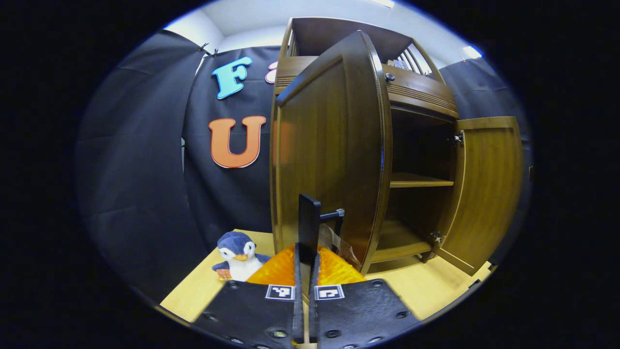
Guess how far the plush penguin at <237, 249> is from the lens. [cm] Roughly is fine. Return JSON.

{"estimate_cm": 31}

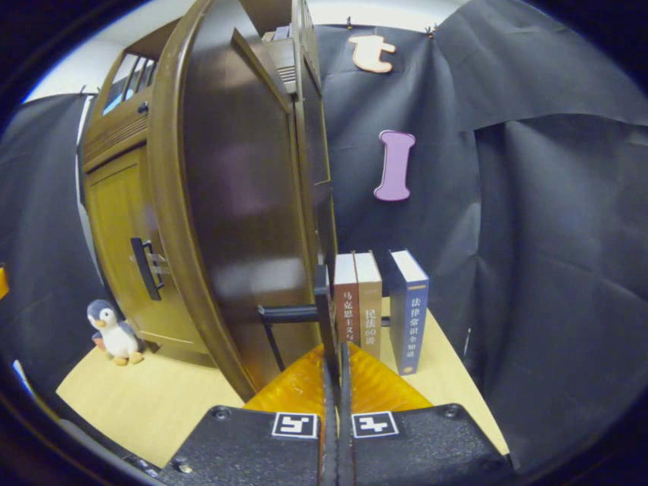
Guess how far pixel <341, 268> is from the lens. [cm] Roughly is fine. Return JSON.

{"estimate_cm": 47}

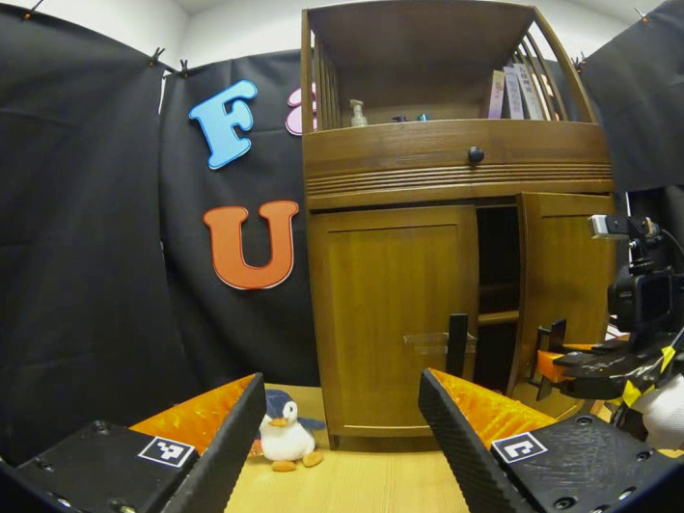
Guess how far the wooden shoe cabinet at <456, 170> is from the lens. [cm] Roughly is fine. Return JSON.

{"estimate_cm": 43}

